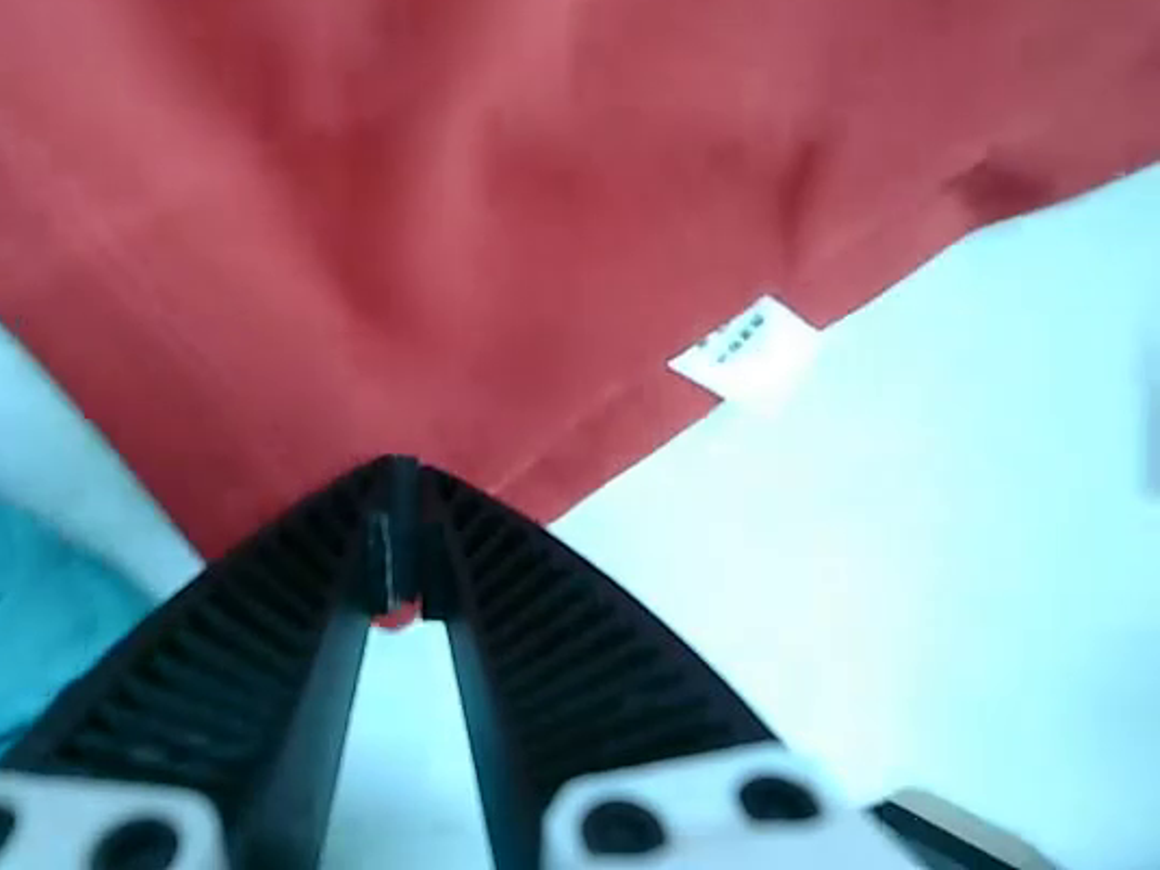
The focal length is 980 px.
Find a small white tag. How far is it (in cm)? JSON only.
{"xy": [746, 350], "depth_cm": 13.5}
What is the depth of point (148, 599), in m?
0.15
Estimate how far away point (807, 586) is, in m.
0.15
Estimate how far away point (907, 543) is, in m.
0.15
